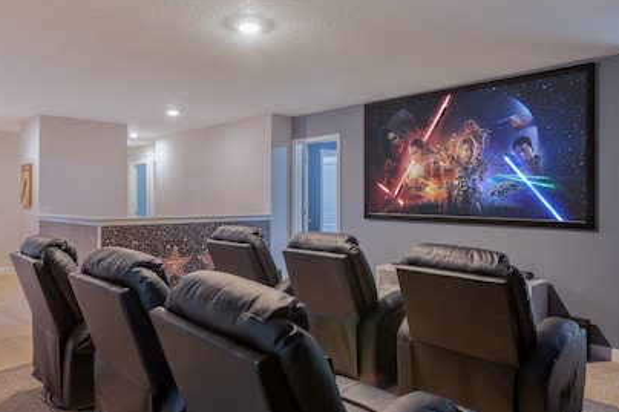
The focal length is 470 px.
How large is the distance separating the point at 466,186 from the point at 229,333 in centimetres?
385

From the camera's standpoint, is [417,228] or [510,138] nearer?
[510,138]

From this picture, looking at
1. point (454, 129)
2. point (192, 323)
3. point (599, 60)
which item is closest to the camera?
point (192, 323)

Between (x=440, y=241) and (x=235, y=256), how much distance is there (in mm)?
2285

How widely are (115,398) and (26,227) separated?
5841mm

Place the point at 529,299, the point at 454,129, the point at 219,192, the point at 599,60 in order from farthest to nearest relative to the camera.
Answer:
the point at 219,192
the point at 454,129
the point at 599,60
the point at 529,299

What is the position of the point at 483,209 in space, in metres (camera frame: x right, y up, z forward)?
(1.71, -0.03, 4.56)

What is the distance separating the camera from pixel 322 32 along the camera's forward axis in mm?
3262

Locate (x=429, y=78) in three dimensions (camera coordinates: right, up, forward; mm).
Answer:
(1177, 1245, 4522)

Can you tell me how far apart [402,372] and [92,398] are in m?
1.84

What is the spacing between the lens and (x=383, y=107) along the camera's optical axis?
5462mm

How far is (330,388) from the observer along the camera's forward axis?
1.29 m

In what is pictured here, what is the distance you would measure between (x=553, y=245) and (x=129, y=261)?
3.60m

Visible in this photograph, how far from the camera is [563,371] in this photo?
2.36 metres

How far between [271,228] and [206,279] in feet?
16.3

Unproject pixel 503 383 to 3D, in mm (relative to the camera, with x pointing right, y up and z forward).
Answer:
(967, -884, 2332)

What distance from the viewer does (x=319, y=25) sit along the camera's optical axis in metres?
3.11

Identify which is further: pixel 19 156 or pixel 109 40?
pixel 19 156

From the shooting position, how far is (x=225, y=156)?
7266mm

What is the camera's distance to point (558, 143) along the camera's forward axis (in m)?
4.03

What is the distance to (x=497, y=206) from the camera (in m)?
4.45

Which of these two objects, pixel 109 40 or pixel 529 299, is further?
pixel 109 40

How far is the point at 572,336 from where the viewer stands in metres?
2.48
